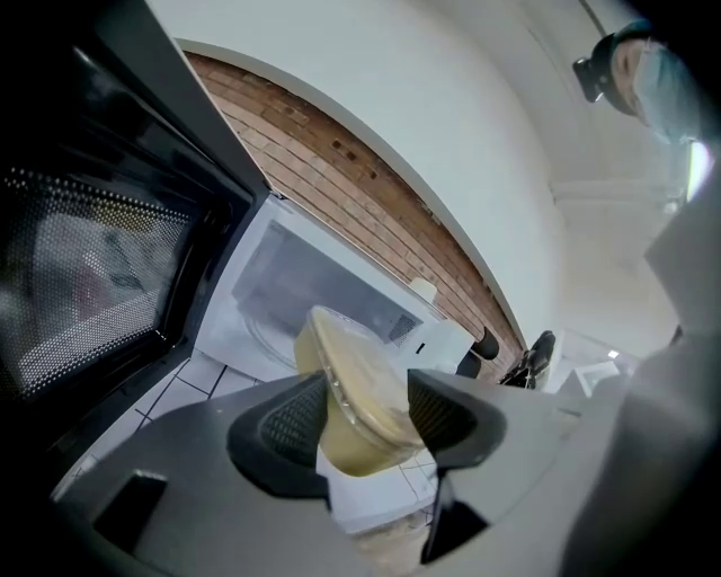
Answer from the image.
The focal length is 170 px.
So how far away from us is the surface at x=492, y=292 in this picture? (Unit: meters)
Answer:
1.010 meters.
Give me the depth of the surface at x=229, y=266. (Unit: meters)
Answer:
0.162 meters.
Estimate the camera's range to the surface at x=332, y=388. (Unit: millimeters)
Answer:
94 millimeters.
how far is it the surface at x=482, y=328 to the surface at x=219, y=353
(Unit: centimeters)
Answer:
150.7 centimeters.
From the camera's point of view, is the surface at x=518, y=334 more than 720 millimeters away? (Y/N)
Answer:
Y.
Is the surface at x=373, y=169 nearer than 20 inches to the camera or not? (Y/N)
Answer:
N.
